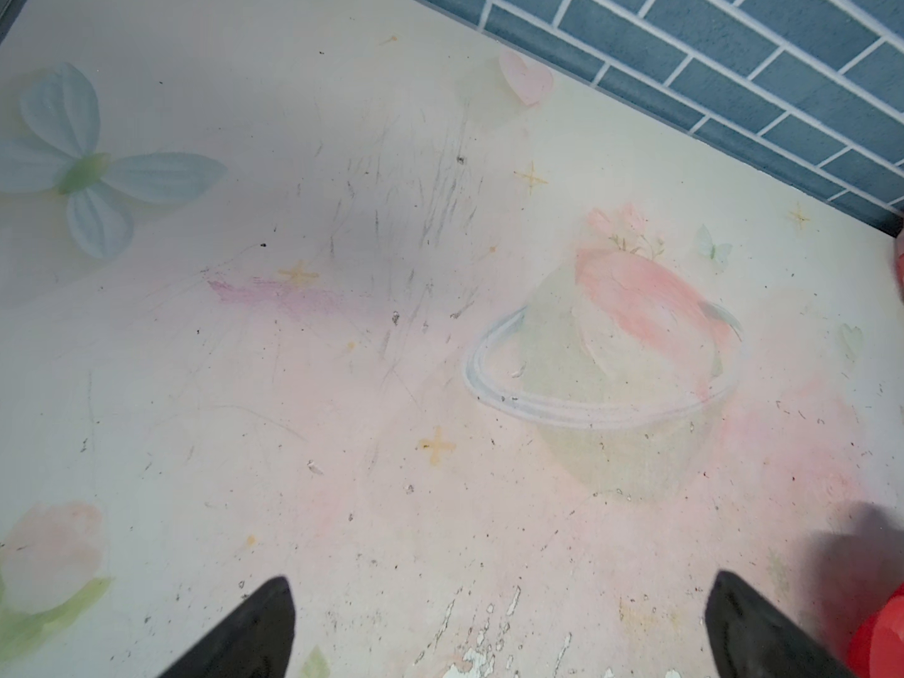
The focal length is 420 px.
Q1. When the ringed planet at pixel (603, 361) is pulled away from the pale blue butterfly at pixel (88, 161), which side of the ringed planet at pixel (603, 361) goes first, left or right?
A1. right

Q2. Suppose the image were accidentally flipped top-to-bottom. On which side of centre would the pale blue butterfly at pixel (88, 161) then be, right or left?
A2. left

